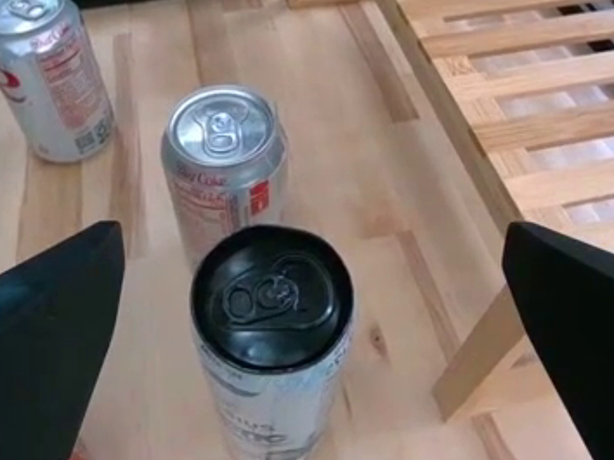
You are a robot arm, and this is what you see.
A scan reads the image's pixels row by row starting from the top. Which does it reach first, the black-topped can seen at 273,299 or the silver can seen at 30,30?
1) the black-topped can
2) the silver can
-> 2) the silver can
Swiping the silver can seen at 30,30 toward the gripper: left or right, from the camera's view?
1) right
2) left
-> 1) right
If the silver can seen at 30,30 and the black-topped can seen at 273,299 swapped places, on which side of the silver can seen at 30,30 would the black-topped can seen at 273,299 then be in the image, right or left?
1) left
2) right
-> 1) left
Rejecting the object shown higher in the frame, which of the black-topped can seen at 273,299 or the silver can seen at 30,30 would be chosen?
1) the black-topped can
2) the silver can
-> 1) the black-topped can
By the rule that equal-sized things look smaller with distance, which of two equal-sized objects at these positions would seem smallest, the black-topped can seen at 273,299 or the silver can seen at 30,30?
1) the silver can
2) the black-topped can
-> 1) the silver can
